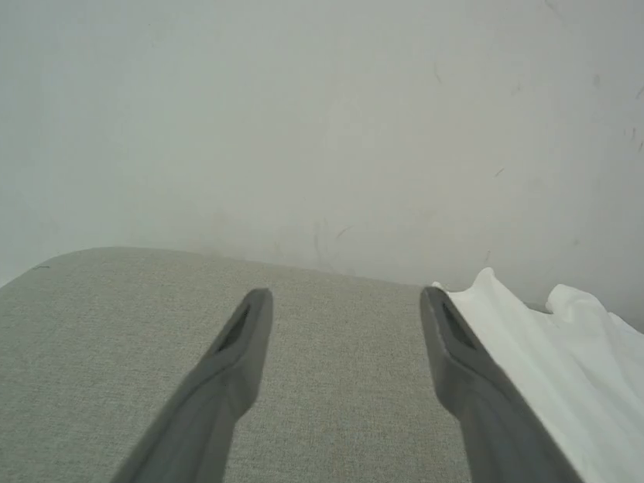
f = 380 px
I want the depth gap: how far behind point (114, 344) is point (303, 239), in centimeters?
roughly 27.9 cm
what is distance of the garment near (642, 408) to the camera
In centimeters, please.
roughly 25.5 cm
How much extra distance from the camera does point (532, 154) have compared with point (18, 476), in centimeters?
roughly 28.4 cm
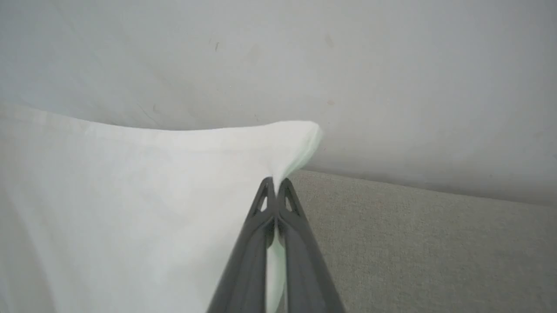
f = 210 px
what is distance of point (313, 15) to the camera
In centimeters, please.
roughly 22.2 cm
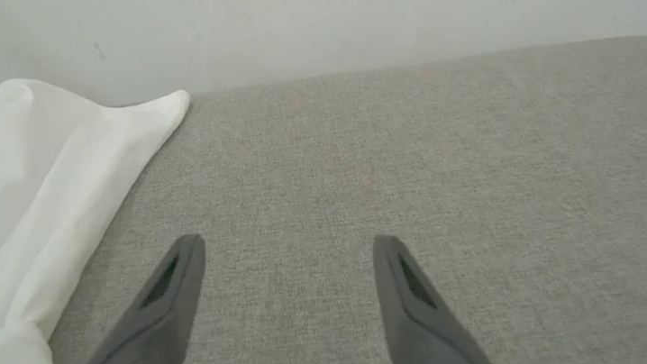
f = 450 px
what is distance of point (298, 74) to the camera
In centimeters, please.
roughly 50.9 cm
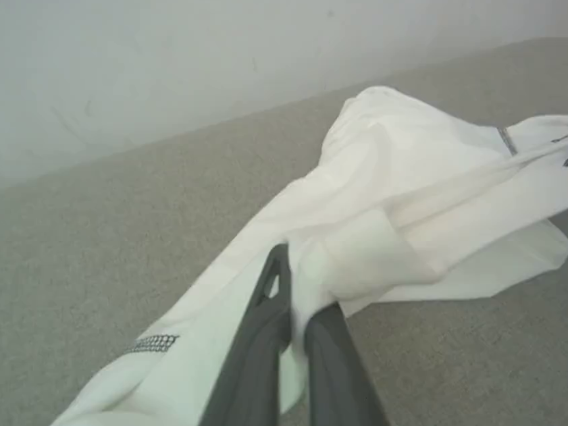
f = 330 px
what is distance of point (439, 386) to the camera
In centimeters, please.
roughly 17.9 cm
